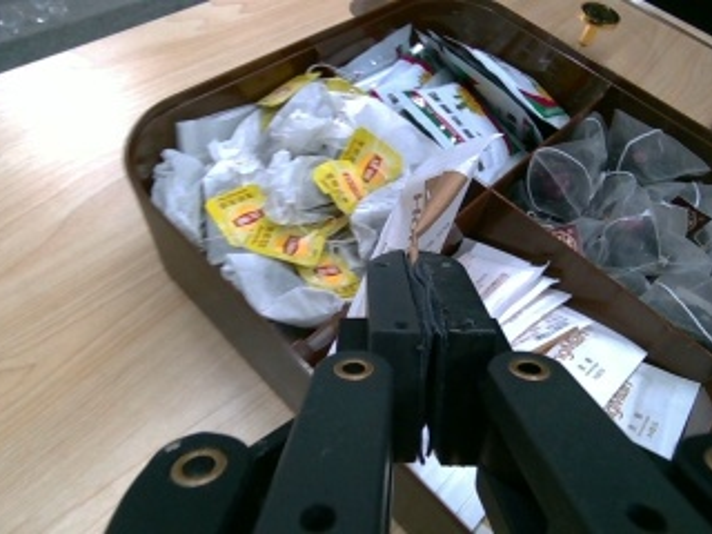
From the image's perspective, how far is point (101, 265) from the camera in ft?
0.783

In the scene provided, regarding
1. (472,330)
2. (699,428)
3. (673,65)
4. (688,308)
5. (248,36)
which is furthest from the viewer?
(673,65)

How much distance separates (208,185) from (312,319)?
0.302 feet

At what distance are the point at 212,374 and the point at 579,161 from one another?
20.9 cm

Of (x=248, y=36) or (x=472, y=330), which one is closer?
(x=472, y=330)

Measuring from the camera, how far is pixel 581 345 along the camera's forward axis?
20.4 centimetres

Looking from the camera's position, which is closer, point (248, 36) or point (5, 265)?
point (5, 265)

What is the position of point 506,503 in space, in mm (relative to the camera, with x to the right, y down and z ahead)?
(22, 35, 69)

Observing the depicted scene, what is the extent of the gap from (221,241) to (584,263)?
0.161 meters

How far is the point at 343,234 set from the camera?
22.6 centimetres

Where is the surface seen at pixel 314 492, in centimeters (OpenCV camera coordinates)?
(-0.4, 2.3, 5.0)

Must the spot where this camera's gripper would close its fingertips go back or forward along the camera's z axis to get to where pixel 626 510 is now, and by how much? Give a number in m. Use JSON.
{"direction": "back", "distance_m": 0.066}

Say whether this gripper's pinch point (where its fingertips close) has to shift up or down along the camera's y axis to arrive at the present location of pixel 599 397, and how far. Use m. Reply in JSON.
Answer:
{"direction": "down", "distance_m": 0.043}

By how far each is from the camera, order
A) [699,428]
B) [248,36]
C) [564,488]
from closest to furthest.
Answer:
[564,488] < [699,428] < [248,36]

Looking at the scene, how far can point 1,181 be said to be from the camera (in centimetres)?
25.9

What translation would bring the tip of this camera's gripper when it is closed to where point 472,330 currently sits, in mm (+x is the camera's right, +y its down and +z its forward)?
(6, 3, -37)

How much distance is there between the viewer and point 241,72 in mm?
238

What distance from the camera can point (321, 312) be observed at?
181 mm

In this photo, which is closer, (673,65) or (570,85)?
(570,85)

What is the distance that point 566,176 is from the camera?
9.42 inches

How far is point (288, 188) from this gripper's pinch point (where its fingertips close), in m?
0.107

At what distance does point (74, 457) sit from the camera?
7.56 inches

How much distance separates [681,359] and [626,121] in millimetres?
146

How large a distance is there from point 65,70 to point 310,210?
0.213m

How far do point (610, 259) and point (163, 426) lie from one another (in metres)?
0.217

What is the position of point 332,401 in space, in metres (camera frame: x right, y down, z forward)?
(-0.003, 0.018, 0.064)

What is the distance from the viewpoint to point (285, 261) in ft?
0.678
